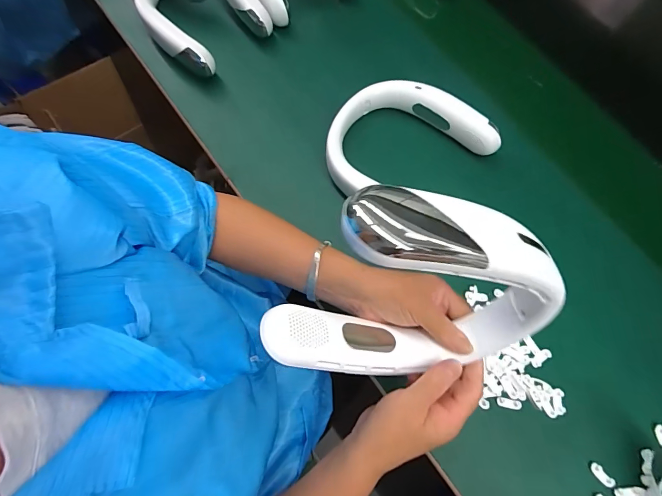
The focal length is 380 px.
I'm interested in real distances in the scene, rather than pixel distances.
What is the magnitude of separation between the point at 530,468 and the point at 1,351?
49.7 cm

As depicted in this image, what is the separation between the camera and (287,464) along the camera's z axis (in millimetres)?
454

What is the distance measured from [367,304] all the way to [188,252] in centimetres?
18.9

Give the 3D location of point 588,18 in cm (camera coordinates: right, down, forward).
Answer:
(86.1, -76.5, 125.7)

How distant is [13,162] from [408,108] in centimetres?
46.4

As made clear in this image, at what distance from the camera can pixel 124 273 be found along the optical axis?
0.263m

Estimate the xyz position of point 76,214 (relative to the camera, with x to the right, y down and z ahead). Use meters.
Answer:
(-0.151, -0.020, 0.223)

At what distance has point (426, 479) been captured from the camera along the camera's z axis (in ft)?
3.374

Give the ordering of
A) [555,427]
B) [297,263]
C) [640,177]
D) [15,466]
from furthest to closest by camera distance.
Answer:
[640,177], [555,427], [297,263], [15,466]

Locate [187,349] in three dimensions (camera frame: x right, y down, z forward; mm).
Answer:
(-114, 81, 300)

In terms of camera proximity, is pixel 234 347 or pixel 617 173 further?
pixel 617 173

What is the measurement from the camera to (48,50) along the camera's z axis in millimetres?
994

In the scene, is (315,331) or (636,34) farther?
(636,34)

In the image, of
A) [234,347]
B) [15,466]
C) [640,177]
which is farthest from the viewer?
[640,177]

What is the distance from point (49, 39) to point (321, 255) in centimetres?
107.4

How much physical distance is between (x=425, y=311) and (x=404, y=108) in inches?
12.71

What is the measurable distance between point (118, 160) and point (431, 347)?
338 millimetres

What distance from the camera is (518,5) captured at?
130.1cm

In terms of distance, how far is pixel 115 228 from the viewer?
250 mm

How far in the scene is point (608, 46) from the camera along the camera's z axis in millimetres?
1294

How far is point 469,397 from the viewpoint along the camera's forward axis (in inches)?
13.12

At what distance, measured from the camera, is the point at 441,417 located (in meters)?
0.323

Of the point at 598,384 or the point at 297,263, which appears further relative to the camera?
the point at 598,384
